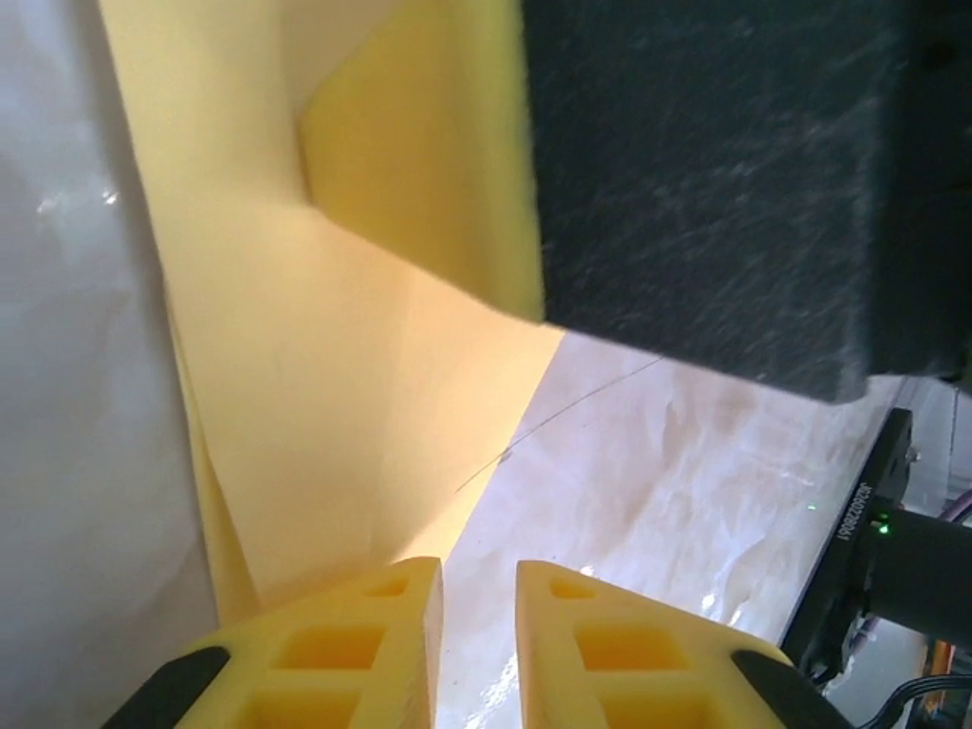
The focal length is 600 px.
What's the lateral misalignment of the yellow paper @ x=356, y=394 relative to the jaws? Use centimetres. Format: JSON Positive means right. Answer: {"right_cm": -1.9}
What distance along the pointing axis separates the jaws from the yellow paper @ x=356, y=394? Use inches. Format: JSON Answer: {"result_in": 0.5}
